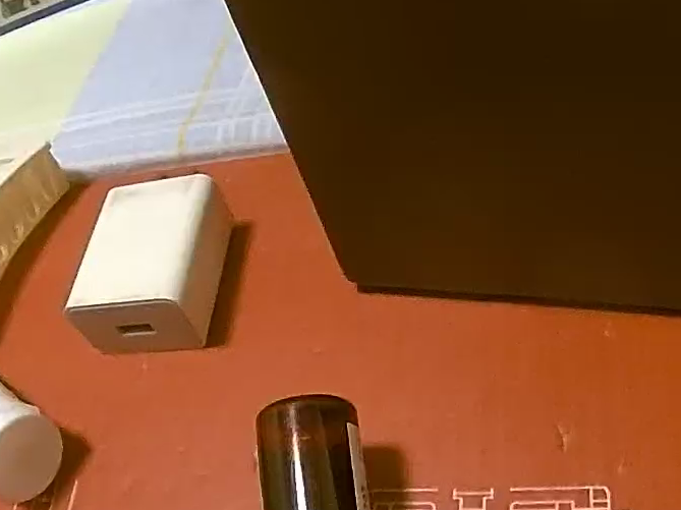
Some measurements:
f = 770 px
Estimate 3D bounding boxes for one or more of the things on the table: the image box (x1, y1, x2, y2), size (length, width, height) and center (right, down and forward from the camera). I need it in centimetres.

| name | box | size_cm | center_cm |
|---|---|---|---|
| white power adapter | [65, 174, 232, 353] | [5.2, 4.1, 2.3] | [-5.7, 0.4, 23.6] |

